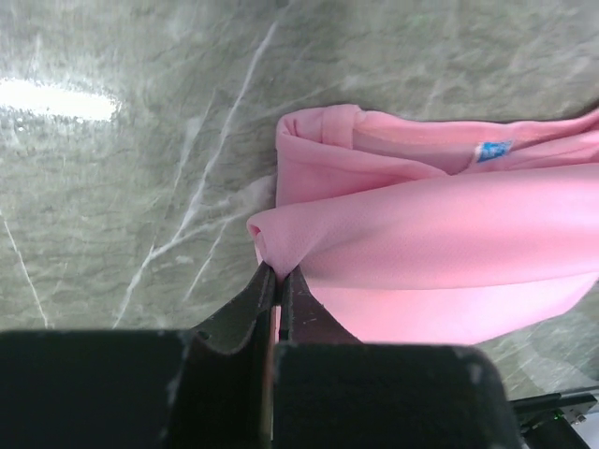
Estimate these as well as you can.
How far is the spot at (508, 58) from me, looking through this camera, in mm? Somewhere near 180 millimeters.
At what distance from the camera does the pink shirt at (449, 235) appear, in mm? The pink shirt at (449, 235) sits about 158 millimeters away.
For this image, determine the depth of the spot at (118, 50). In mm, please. Somewhere near 134 millimeters.
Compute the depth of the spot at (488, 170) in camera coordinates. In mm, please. Depth: 209 millimeters.
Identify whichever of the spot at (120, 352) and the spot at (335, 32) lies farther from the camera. The spot at (335, 32) is deeper.
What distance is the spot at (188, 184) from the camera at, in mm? 173 millimeters from the camera.
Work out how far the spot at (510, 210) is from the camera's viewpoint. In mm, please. Its depth is about 171 millimeters.
